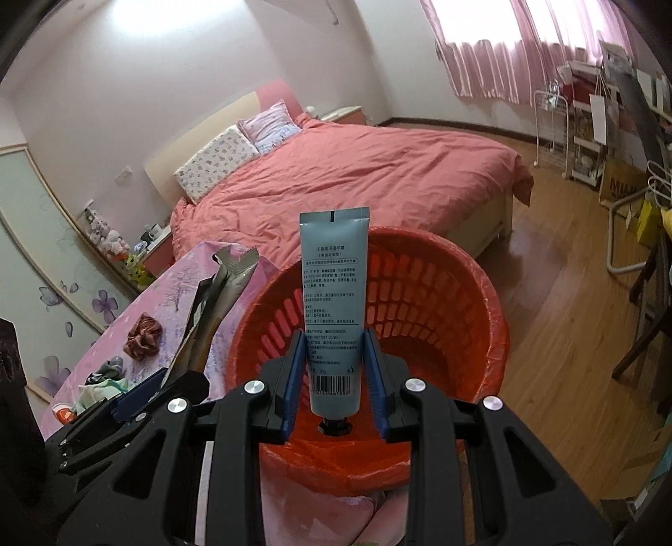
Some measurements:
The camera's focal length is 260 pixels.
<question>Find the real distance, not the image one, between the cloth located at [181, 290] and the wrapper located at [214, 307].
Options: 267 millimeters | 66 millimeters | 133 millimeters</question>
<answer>267 millimeters</answer>
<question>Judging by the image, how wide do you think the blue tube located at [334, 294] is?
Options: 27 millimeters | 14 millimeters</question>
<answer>27 millimeters</answer>
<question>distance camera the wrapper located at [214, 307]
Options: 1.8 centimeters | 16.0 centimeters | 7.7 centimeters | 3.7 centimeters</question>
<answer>16.0 centimeters</answer>
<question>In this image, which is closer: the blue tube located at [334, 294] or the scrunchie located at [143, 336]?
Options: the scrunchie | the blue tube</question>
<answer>the blue tube</answer>
